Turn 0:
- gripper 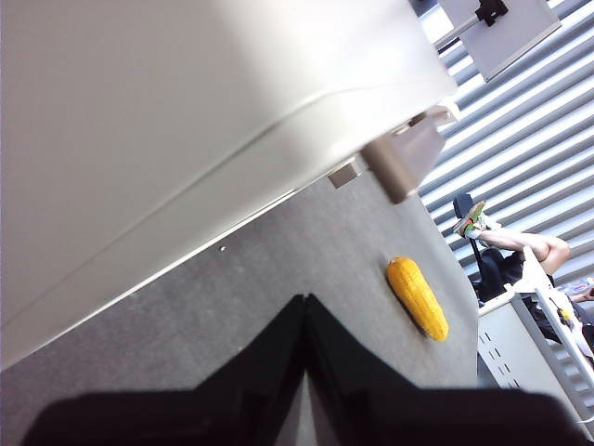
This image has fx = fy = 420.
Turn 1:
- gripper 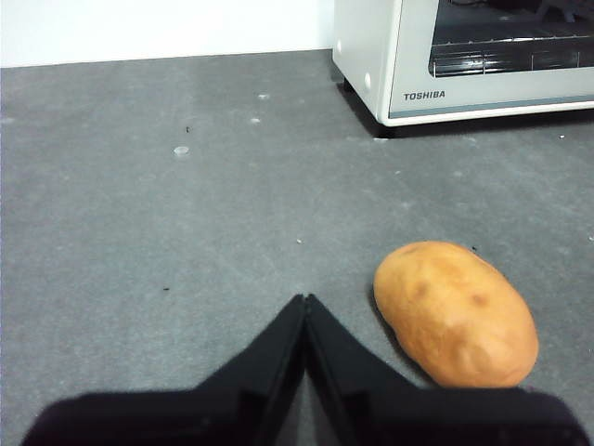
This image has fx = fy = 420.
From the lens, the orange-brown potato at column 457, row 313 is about 20 cm away.
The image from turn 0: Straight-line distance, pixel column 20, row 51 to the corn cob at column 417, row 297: 55 cm.
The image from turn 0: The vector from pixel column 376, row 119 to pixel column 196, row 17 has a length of 5 cm.
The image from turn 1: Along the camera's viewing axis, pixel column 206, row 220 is 33 cm out.
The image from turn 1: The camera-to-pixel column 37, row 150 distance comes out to 43 cm.
